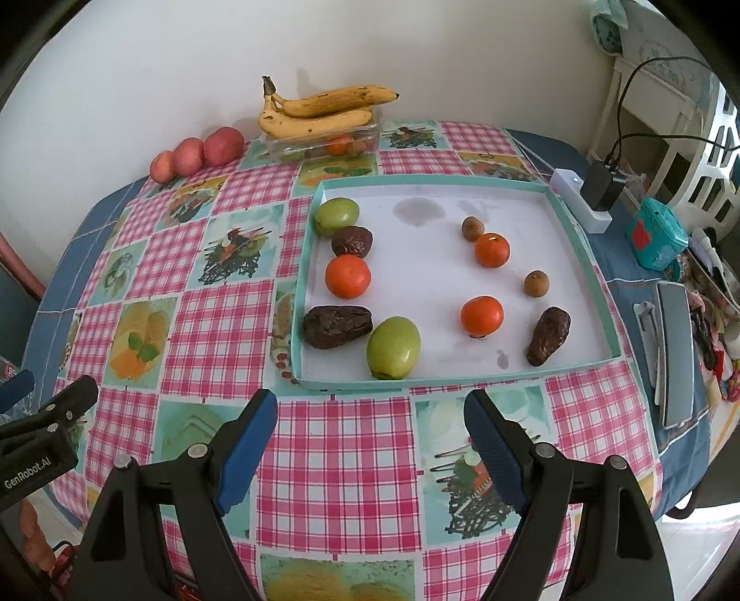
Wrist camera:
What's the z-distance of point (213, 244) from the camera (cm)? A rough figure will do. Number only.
32
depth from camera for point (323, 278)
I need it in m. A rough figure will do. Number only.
0.27
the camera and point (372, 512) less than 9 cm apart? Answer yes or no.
No
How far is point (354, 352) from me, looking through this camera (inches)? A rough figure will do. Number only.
9
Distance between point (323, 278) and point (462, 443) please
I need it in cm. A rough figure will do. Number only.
19
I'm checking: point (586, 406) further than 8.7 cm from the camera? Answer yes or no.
Yes
